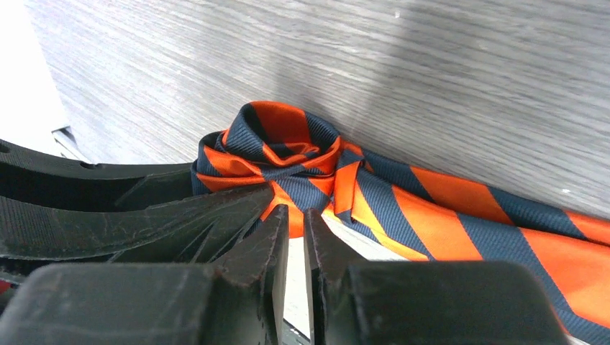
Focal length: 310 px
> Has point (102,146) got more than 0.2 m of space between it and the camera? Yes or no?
yes
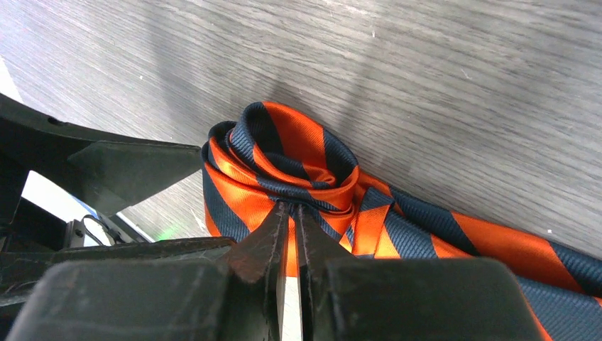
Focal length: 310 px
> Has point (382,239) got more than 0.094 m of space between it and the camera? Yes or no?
yes
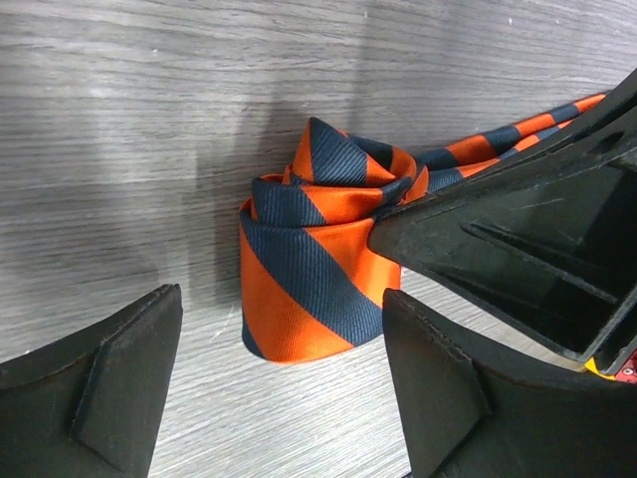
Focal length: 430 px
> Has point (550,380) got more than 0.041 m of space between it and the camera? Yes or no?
yes
